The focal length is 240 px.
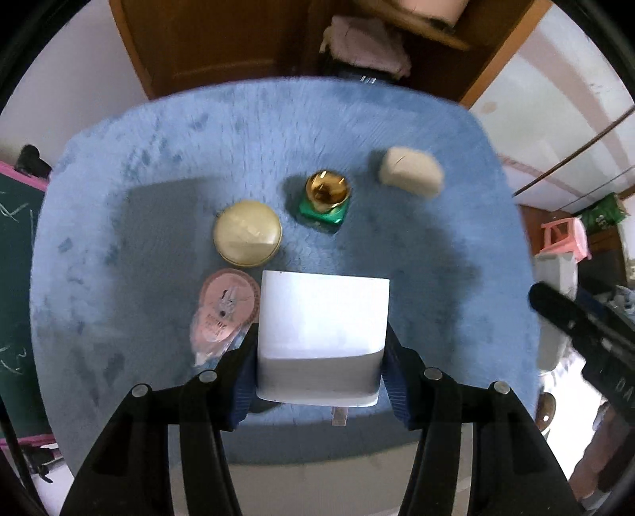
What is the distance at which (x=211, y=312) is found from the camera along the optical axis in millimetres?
168

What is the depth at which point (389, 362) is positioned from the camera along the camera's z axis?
89 mm

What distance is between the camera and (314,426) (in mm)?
168

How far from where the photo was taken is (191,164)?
200 millimetres

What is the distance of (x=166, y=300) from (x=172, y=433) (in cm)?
12.2

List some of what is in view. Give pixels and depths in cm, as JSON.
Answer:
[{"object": "charger", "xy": [322, 333], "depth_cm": 9.0}, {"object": "blue mat", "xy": [167, 166], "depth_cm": 19.7}]

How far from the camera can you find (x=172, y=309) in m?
0.173

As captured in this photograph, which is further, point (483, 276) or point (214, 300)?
point (483, 276)

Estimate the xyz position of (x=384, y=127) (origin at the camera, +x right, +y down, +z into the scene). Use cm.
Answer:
(7.5, -15.6, 23.7)

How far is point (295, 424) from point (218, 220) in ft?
0.575

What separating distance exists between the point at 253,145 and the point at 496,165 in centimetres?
31.6

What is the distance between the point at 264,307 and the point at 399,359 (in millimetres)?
55

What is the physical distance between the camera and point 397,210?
21.5 centimetres

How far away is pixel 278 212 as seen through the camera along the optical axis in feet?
0.657

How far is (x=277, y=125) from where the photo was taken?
0.220 metres

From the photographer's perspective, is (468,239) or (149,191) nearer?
(149,191)

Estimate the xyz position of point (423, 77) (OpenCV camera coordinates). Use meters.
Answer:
(0.348, -0.620, 0.572)

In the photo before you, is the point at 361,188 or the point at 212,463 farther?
the point at 361,188
